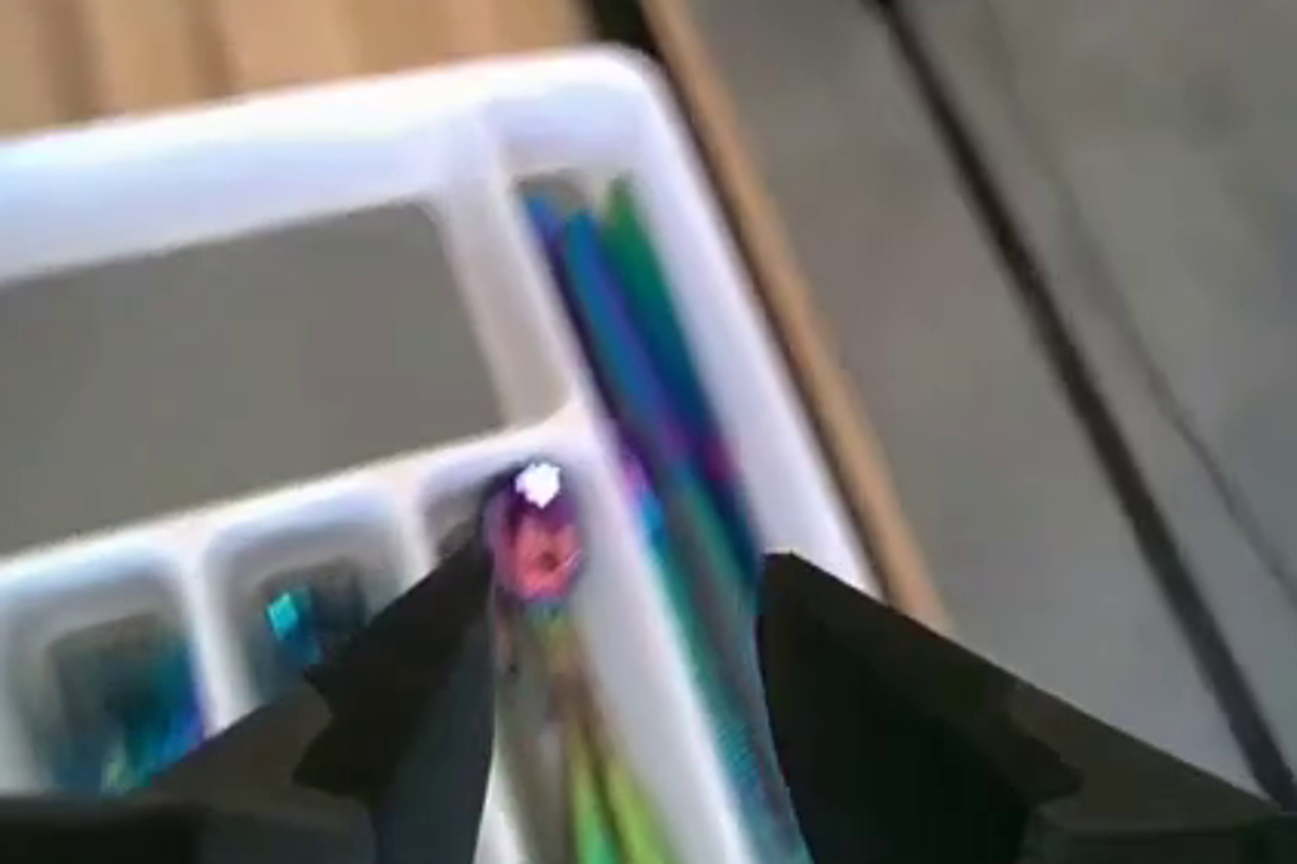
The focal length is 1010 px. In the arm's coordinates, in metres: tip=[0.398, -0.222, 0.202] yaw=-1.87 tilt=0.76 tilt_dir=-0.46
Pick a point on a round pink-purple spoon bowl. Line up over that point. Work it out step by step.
Round pink-purple spoon bowl: pixel (536, 527)
Going straight down, the gripper lands at: (468, 753)
Offset right in the image ≈ 0.017 m
Offset up in the image ≈ 0.064 m
Image right, in the arm's axes = (cos(yaw), sin(yaw)) = (cos(-1.87), sin(-1.87)) = (-0.295, -0.956)
Image up, in the arm's axes = (-sin(yaw), cos(yaw)) = (0.956, -0.295)
Move = offset right · image right + offset up · image up = 0.017 · (-0.295, -0.956) + 0.064 · (0.956, -0.295) = (0.056, -0.035) m
New position = tip + move = (0.398, -0.222) + (0.056, -0.035) = (0.454, -0.257) m
Length of the move = √(0.056² + (-0.035)²) = 0.066 m
Already lined up (within 0.02 m)? 0.066 ≥ 0.02, so no
